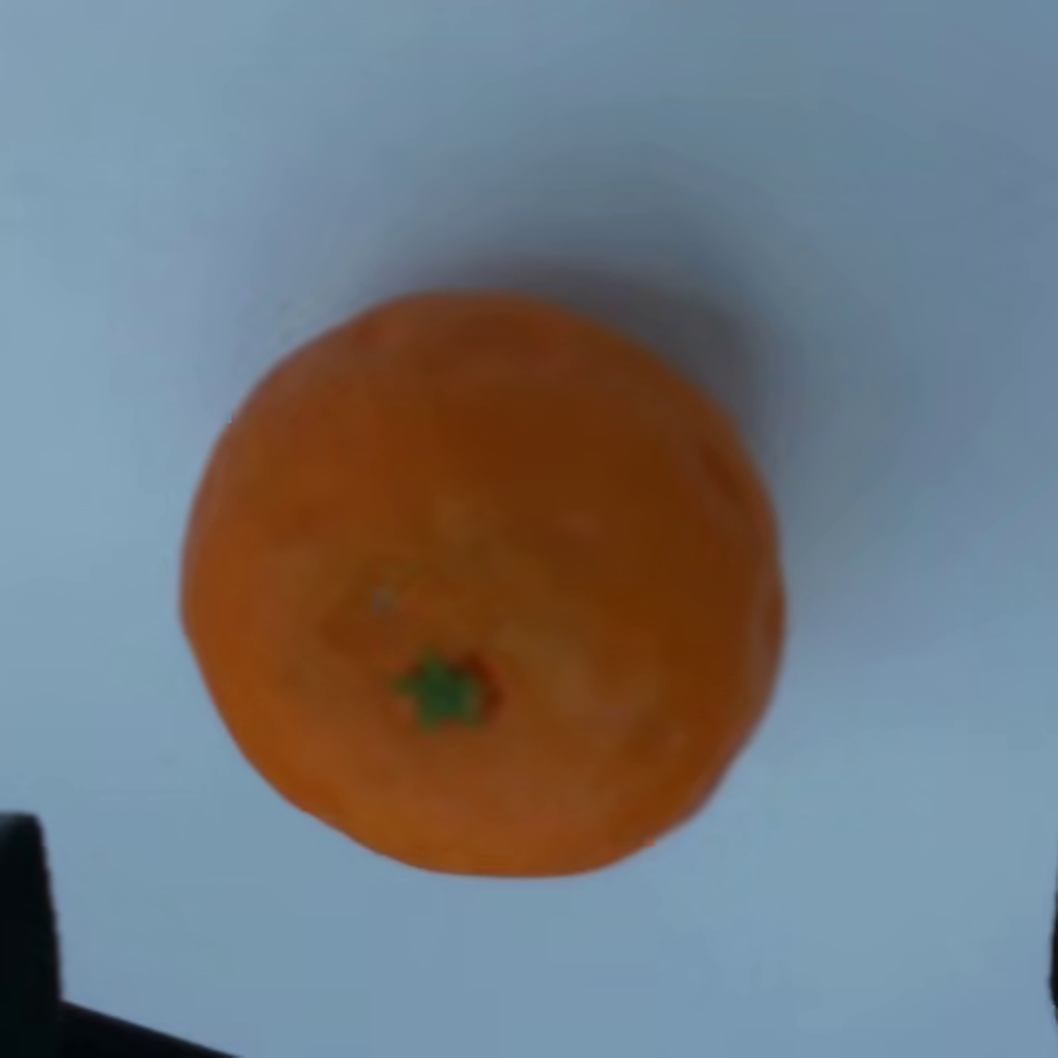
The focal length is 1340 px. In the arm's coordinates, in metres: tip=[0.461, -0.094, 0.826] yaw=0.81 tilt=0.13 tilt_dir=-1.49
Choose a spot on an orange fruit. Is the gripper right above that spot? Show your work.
Orange fruit: at (481, 587)
Where the gripper would land: (558, 662)
Gap right in the image ≈ -0.009 m
Gap up in the image ≈ 0.008 m
Image right, in the arm's axes = (cos(yaw), sin(yaw)) = (cos(0.81), sin(0.81)) = (0.689, 0.724)
Image up, in the arm's axes = (-sin(yaw), cos(yaw)) = (-0.724, 0.689)
Move = gap right × image right + gap up × image up = -0.009 × (0.689, 0.724) + 0.008 × (-0.724, 0.689) = (-0.012, -0.001) m
New position = tip + move = (0.461, -0.094) + (-0.012, -0.001) = (0.449, -0.095) m
Length of the move = √((-0.012)² + (-0.001)²) = 0.012 m
Lined up (within 0.02 m)? 0.012 < 0.02, so yes
